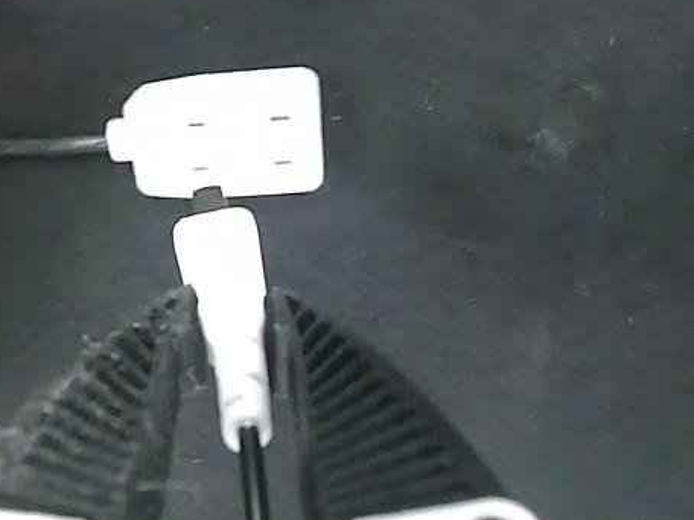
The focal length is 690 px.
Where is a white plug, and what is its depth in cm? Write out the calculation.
Location: (222, 251)
Endpoints: (211, 212), (247, 426)
Apparent size = √((247 - 211)² + (426 - 212)²) = 217 px
Physical size ≈ 4.1 cm
Distance from the camera = focal length · physical size / apparent size = 690 · 4.1 / 217 = 13.0 cm
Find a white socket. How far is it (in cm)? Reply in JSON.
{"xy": [224, 133], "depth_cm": 17.5}
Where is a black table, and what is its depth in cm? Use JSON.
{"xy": [556, 87], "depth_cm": 18.5}
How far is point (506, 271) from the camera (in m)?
0.210
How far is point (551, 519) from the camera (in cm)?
25.2
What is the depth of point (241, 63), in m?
0.185
